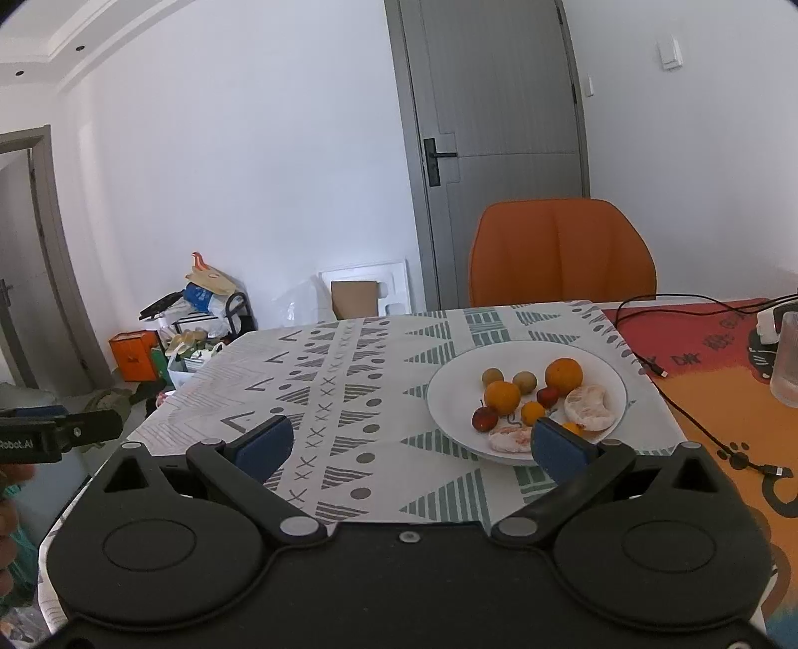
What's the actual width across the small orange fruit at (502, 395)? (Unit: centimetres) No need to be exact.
Approximately 4 cm.
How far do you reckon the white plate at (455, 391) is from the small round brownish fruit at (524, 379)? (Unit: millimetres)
Approximately 78 mm.
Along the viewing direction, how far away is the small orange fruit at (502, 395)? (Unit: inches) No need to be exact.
Approximately 14 in.
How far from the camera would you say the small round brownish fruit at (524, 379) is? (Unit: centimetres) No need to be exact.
Approximately 39 cm.
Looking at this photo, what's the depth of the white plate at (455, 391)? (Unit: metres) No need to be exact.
Approximately 0.40 m.
